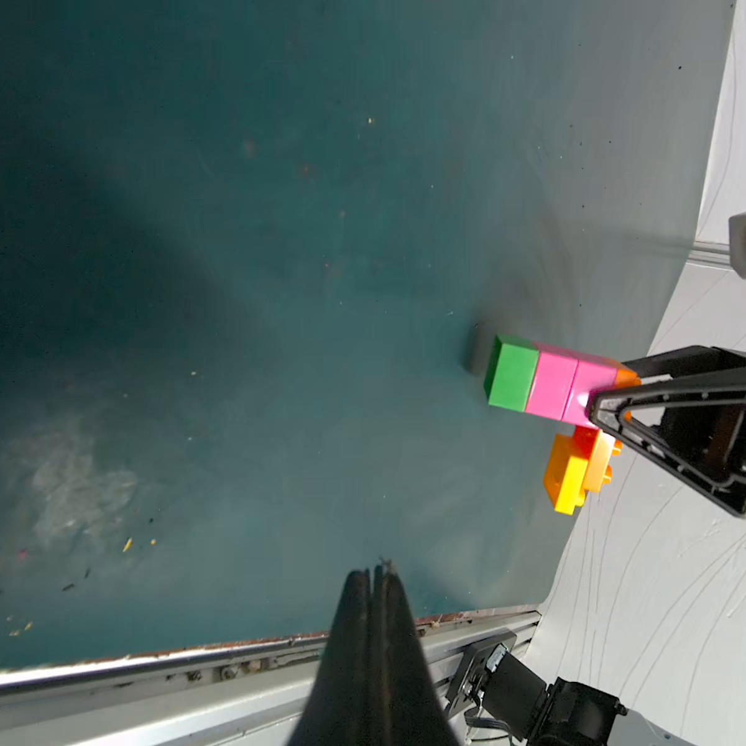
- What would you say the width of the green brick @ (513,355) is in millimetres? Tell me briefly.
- Just about 23 mm.
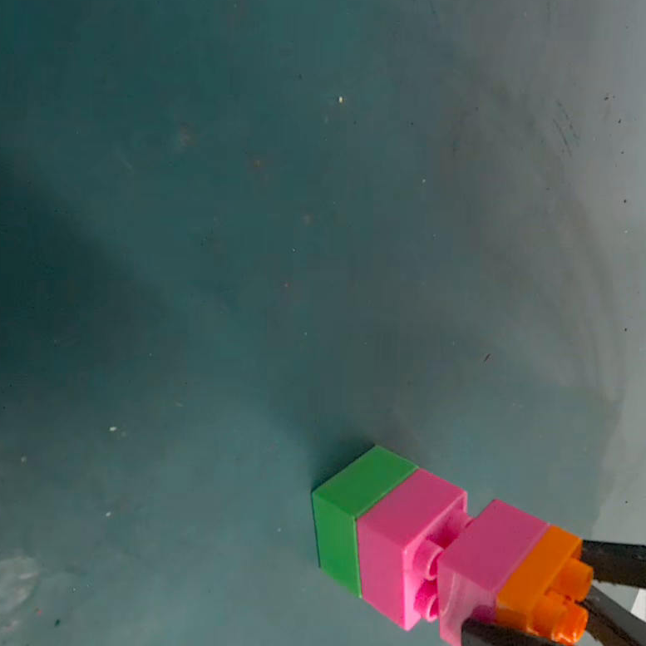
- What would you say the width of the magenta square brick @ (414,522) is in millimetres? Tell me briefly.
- Just about 24 mm.
